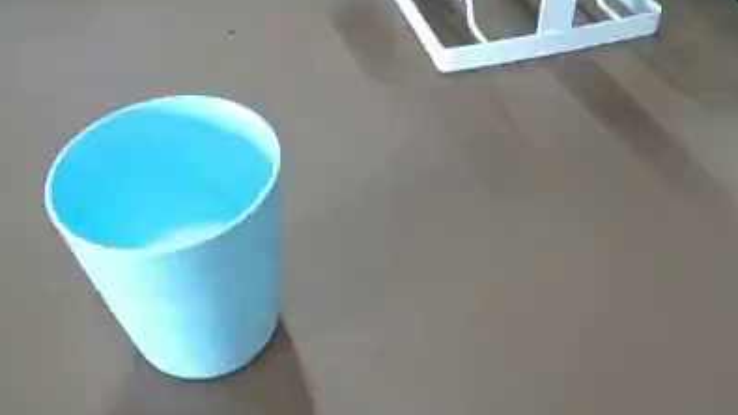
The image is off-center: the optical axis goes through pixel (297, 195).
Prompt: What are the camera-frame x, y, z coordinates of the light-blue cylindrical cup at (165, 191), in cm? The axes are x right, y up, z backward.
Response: (-5.3, 0.2, -28.9)

